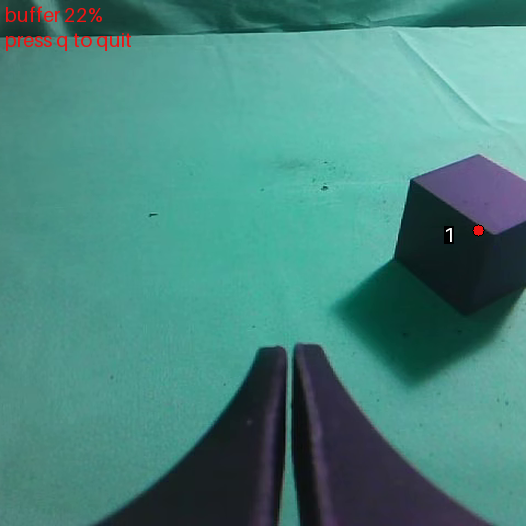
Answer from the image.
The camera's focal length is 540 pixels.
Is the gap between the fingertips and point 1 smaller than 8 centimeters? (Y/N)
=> N.
